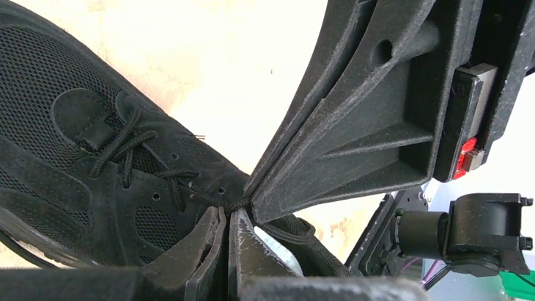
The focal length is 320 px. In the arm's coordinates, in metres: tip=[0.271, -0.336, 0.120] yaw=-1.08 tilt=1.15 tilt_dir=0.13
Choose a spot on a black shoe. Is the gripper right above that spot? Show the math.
Black shoe: at (83, 170)
Spot straight below the gripper: (228, 214)
Gap right in the image: about -0.056 m
Gap up in the image: about 0.020 m
Image right, in the arm's axes = (cos(yaw), sin(yaw)) = (cos(-1.08), sin(-1.08)) = (0.471, -0.882)
Image up, in the arm's axes = (-sin(yaw), cos(yaw)) = (0.882, 0.471)
Move = gap right * image right + gap up * image up = -0.056 * (0.471, -0.882) + 0.020 * (0.882, 0.471) = (-0.009, 0.059) m
New position = tip + move = (0.271, -0.336) + (-0.009, 0.059) = (0.262, -0.277) m
Distance to move = sqrt((-0.009)^2 + 0.059^2) = 0.060 m
Lined up (within 0.02 m)? 0.060 >= 0.02, so no
